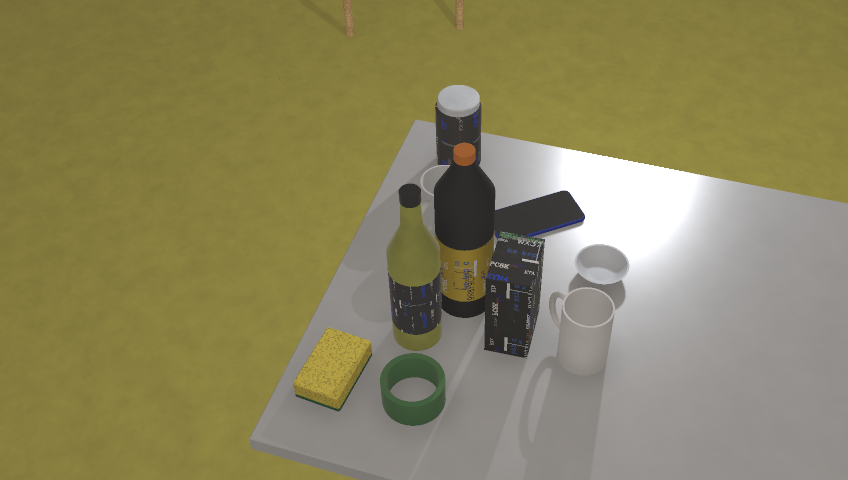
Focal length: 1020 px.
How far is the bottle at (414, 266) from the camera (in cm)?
144.0
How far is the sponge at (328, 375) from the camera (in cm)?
153.7
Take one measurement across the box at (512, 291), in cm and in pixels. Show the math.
Physical size ≈ 18.7 cm
Edge pixels: (507, 354), (517, 234)
Size in the image = √((517 - 507)² + (354 - 234)²) = 120 px
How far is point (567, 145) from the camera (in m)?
3.114
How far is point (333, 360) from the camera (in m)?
1.509
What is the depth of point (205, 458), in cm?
240.2
